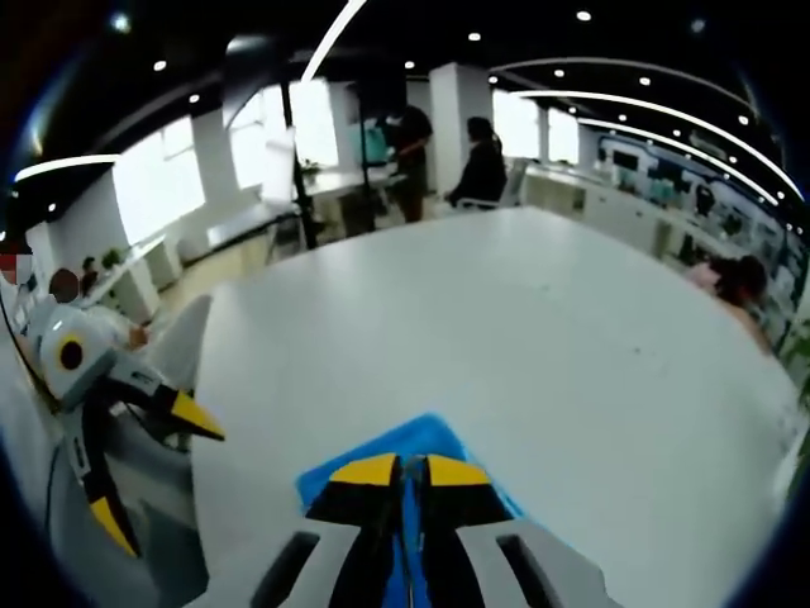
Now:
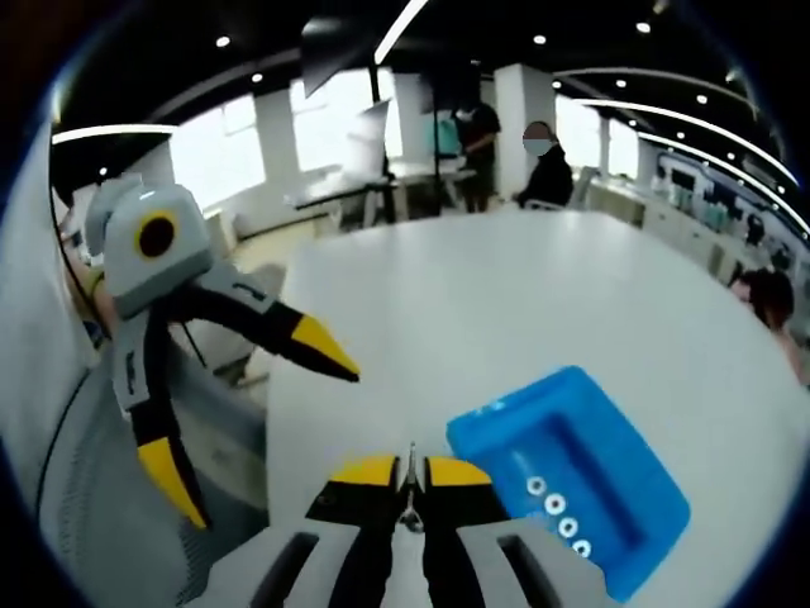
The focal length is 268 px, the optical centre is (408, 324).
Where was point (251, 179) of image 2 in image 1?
[191, 203]
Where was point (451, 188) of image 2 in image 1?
[383, 194]
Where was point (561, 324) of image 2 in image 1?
[452, 352]
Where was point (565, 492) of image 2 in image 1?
hidden
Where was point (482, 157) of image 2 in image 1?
[413, 161]
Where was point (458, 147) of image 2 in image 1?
[390, 153]
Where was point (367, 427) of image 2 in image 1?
[263, 471]
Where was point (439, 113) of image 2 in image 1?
[366, 123]
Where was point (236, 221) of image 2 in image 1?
[180, 246]
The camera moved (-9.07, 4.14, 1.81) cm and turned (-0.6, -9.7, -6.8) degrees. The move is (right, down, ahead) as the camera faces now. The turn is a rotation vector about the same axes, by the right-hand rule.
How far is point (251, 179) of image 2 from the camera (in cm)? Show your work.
Same point in image 1: (191, 203)
Lens distortion: too large to triangulate
Estimated depth ≈ 304.7 cm
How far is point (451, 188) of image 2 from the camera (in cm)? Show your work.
Same point in image 1: (383, 194)
Lens distortion: too large to triangulate
Estimated depth ≈ 207.1 cm
